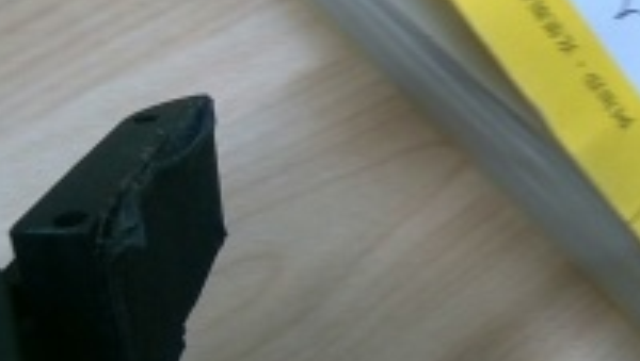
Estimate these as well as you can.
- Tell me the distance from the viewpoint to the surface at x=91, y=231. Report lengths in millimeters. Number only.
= 69
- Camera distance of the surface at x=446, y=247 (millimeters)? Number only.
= 131
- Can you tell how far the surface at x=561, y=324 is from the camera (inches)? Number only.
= 5.0
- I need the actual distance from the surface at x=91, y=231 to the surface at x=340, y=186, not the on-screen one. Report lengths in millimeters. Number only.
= 71
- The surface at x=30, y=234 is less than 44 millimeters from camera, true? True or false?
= False.
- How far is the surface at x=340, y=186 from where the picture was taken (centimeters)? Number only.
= 13.6
